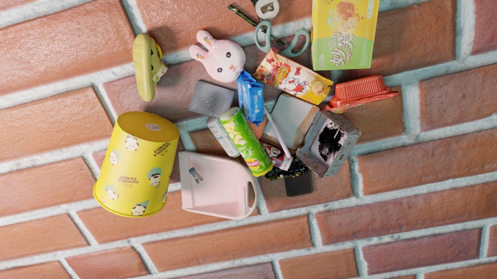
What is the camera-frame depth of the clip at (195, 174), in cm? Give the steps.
Edge pixels: (190, 167), (200, 181)
Real size parallel to the image plane ~ 5.5 cm
Size in the image = sqrt((200 - 190)**2 + (181 - 167)**2) = 17 px
Focal length ~ 360 px
Distance from the camera = focal length * real size / size in the image = 360 * 5.5 / 17 = 116.5 cm
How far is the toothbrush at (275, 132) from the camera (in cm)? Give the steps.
Edge pixels: (263, 107), (290, 158)
Real size parallel to the image plane ~ 17.5 cm
Size in the image = sqrt((290 - 263)**2 + (158 - 107)**2) = 58 px
Distance from the camera = focal length * real size / size in the image = 360 * 17.5 / 58 = 108.6 cm
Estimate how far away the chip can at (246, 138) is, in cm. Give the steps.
Edge pixels: (226, 110), (266, 173)
Real size parallel to the image plane ~ 22.1 cm
Size in the image = sqrt((266 - 226)**2 + (173 - 110)**2) = 75 px
Distance from the camera = focal length * real size / size in the image = 360 * 22.1 / 75 = 106.1 cm
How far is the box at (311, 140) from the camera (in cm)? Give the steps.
Edge pixels: (271, 111), (347, 157)
Real size parallel to the image plane ~ 27.1 cm
Size in the image = sqrt((347 - 271)**2 + (157 - 111)**2) = 89 px
Distance from the camera = focal length * real size / size in the image = 360 * 27.1 / 89 = 109.6 cm
